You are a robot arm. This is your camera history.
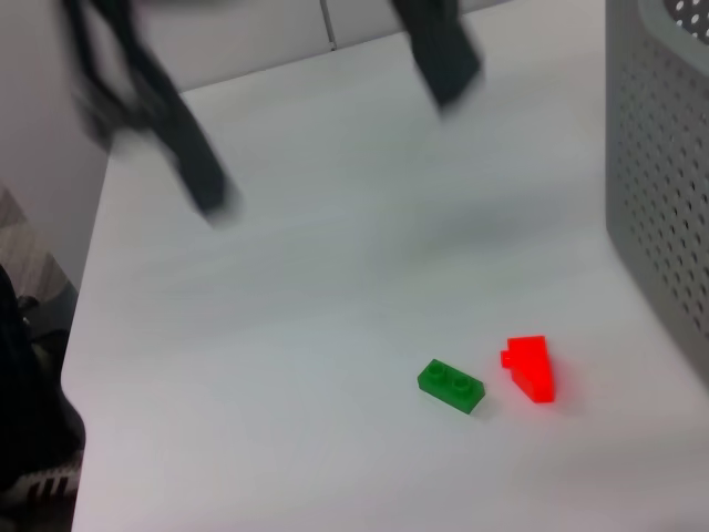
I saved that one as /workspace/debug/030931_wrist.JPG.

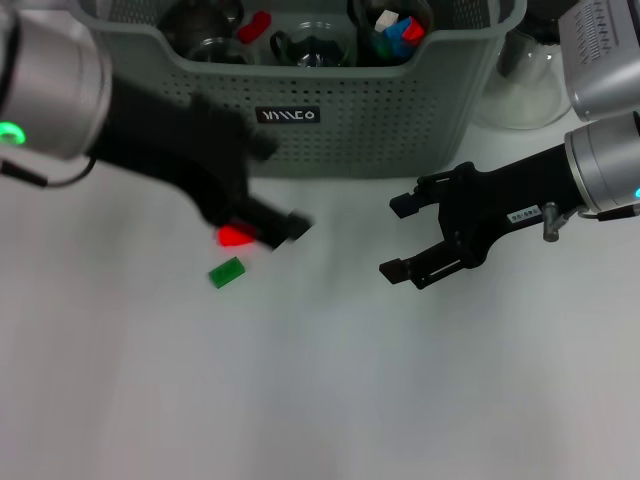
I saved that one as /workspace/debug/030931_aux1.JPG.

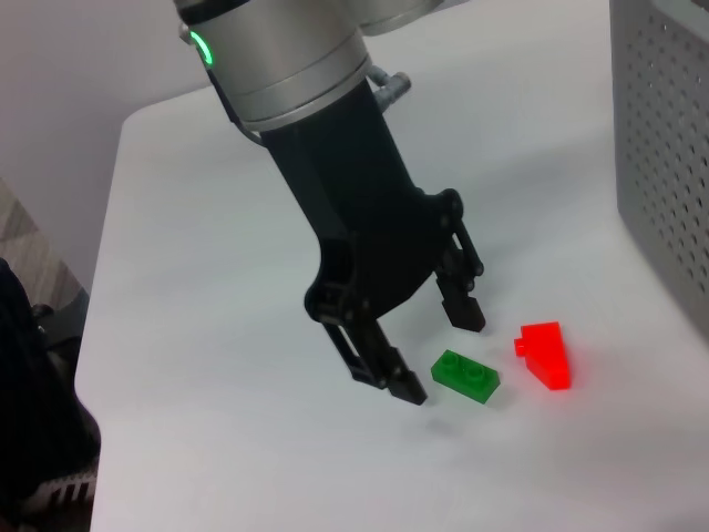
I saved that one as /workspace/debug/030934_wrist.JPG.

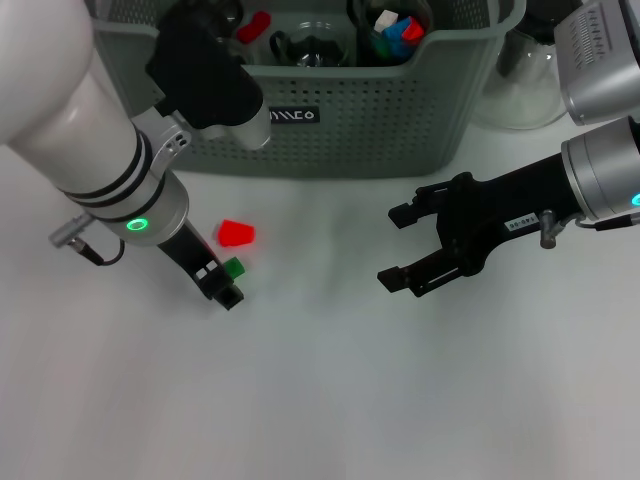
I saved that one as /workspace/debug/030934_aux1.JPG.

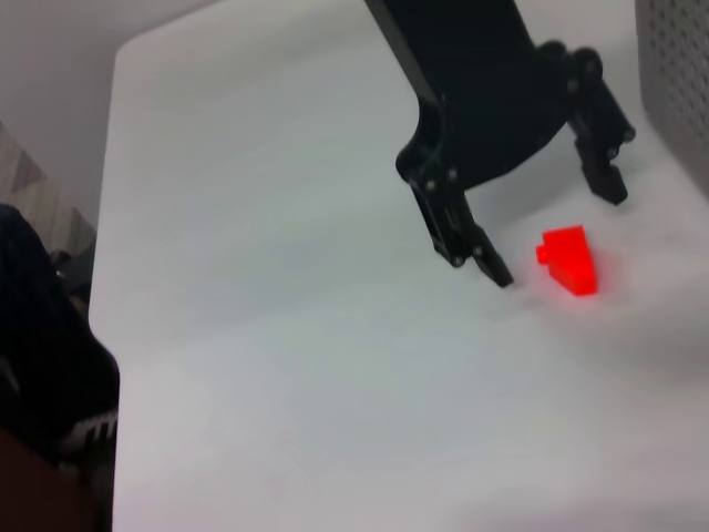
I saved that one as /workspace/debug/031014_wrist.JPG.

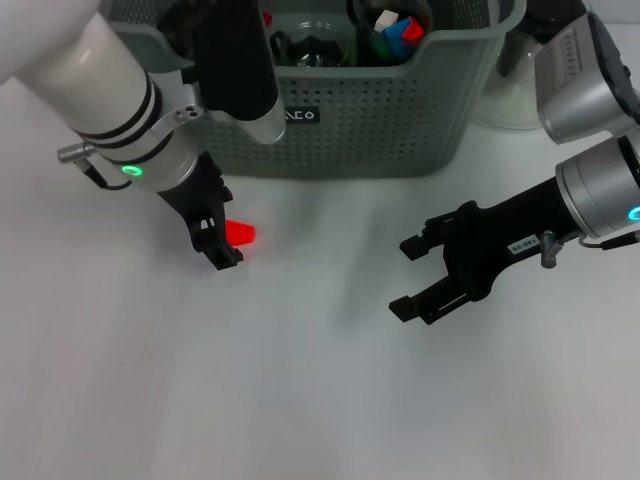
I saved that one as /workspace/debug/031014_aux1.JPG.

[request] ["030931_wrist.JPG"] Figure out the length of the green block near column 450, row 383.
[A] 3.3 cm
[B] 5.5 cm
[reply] A
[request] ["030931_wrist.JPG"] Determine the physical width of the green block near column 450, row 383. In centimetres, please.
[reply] 1.8 cm
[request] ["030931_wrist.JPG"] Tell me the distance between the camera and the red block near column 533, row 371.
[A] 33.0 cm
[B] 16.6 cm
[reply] A
